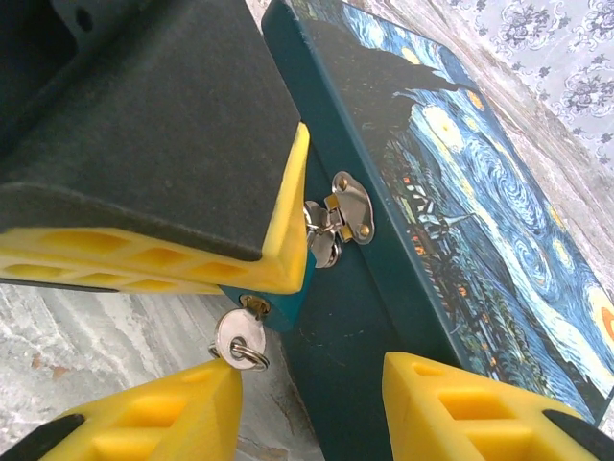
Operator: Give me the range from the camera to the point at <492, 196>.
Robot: 5.7 in.
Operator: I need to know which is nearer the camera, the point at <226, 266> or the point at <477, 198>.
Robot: The point at <226, 266>.
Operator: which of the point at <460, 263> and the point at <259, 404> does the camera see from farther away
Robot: The point at <259, 404>.
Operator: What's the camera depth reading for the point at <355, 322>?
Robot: 4.7 in.
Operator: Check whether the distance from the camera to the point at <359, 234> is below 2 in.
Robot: No.
